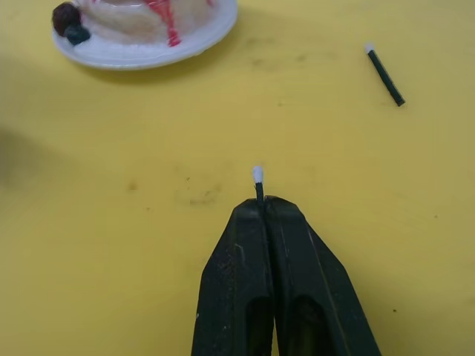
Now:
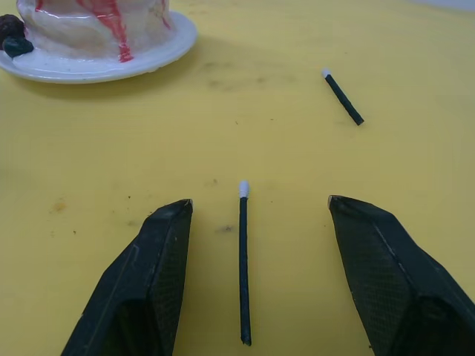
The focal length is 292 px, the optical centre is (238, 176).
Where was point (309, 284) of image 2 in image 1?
[345, 259]
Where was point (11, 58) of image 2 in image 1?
[73, 46]
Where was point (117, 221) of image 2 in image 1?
[181, 201]
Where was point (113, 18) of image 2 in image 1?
[163, 5]
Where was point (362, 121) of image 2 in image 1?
[403, 102]
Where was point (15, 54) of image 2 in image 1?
[76, 42]
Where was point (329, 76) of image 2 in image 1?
[372, 51]
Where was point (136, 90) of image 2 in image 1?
[184, 72]
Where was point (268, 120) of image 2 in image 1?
[310, 102]
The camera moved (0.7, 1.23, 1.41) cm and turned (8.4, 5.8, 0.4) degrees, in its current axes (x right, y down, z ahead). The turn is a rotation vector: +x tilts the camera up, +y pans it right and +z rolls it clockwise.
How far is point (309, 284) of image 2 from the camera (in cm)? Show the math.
Same point in image 1: (345, 259)
Lens distortion: small
With the camera's turn undone = (345, 259) rotated by (-8.4, -5.8, -0.4) degrees = (318, 303)
Disparity in y = 303 - 284 = 19 px
Pixels from centre = 303 - 176 = 127 px
Depth = (focal length * move down - pixels from centre * move ahead) / disparity = (292 * 1.23 - 127 * 1.41) / 19 = (359.16 - 179.07) / 19 = 180.09 / 19 = 9.5 cm
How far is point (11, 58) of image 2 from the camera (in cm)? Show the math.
Same point in image 1: (73, 46)
Lens distortion: too large to triangulate
Estimated depth: about 15.7 cm
